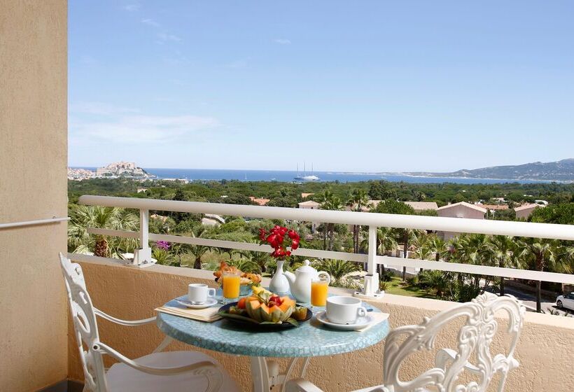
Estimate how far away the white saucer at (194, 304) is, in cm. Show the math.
Opposite edges: (177, 302), (217, 302)
Actual size ≈ 12.8 cm
Size in pixels = 217 - 177 = 40 px
Focal length ≈ 500 px
Depth = focal length · actual size / size in pixels = 500 · 12.8 / 40 = 160.0 cm
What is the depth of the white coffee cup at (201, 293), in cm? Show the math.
Opposite edges: (187, 293), (214, 293)
Actual size ≈ 8.8 cm
Size in pixels = 214 - 187 = 27 px
Depth = focal length · actual size / size in pixels = 500 · 8.8 / 27 = 163.0 cm
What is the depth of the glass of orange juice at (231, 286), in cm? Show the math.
Opposite edges: (231, 272), (231, 300)
Actual size ≈ 9.3 cm
Size in pixels = 300 - 272 = 28 px
Depth = focal length · actual size / size in pixels = 500 · 9.3 / 28 = 166.1 cm
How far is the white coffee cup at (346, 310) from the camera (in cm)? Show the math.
Opposite edges: (325, 310), (366, 310)
Actual size ≈ 11.8 cm
Size in pixels = 366 - 325 = 41 px
Depth = focal length · actual size / size in pixels = 500 · 11.8 / 41 = 143.9 cm
